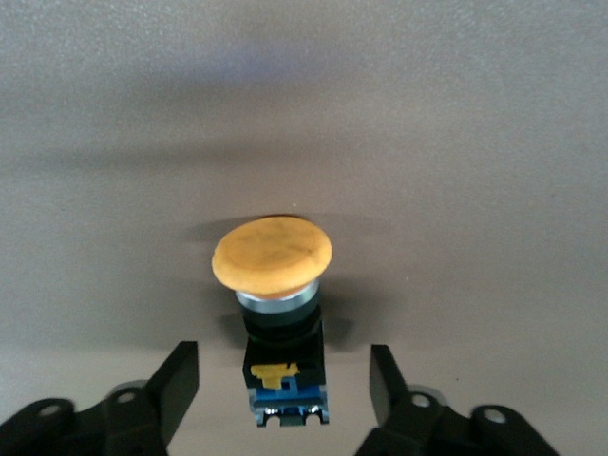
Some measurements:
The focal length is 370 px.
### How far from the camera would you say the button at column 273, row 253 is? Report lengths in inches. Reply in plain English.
The range from the camera to the button at column 273, row 253 is 4 inches.

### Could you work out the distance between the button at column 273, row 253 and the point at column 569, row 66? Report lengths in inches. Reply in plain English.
The direct distance between the button at column 273, row 253 and the point at column 569, row 66 works out to 4 inches.

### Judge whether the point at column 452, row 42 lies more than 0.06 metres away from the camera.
Yes.

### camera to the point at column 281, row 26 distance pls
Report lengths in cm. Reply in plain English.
In camera coordinates, the point at column 281, row 26 has a depth of 10 centimetres.

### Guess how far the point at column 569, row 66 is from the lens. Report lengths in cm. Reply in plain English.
The point at column 569, row 66 has a depth from the camera of 11 centimetres.

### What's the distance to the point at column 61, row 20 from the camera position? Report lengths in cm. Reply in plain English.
Along the camera's viewing axis, the point at column 61, row 20 is 10 centimetres out.

